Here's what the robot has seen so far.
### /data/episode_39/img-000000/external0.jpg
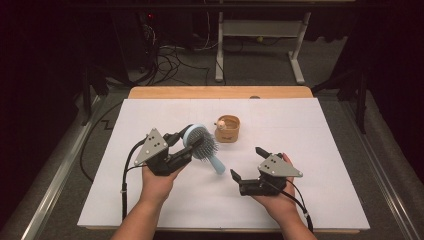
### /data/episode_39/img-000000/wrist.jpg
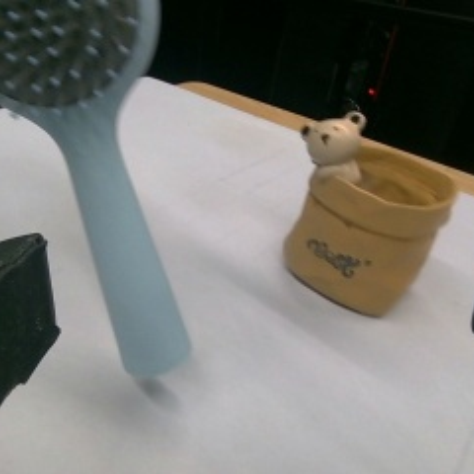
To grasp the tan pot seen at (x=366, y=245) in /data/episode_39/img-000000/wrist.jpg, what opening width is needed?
7.2 cm
